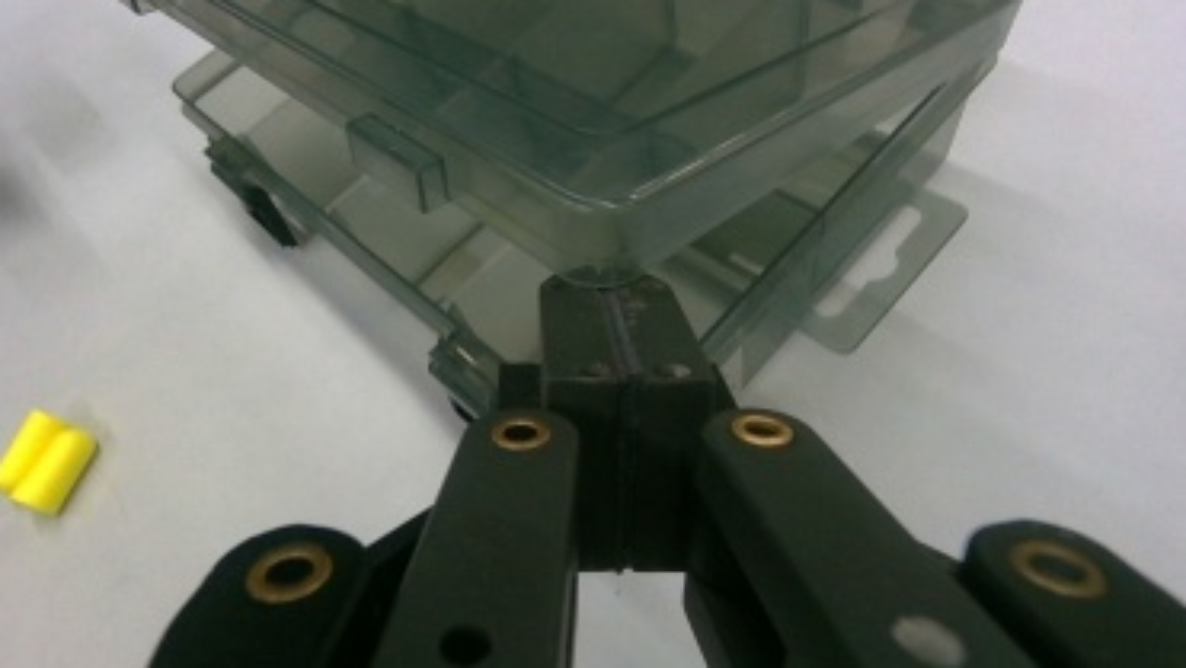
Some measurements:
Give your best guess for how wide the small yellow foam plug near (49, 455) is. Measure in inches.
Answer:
Roughly 0.9 inches.
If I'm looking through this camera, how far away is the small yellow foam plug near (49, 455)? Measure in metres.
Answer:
Roughly 0.197 metres.
